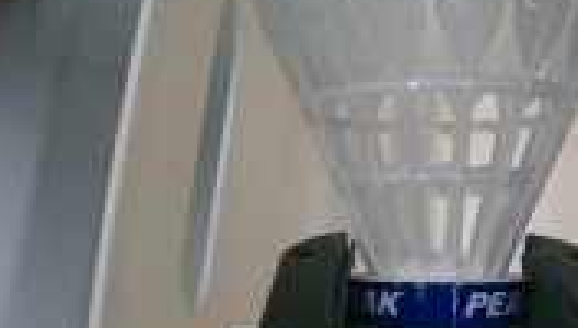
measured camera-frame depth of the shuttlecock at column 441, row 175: 7.5 cm.
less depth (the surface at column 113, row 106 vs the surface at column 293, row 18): The surface at column 293, row 18.
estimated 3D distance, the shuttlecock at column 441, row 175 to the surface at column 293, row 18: 2.3 cm.
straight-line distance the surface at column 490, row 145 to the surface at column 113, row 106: 24.9 cm.
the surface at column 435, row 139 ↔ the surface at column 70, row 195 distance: 24.0 cm.
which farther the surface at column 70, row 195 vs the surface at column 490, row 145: The surface at column 70, row 195.
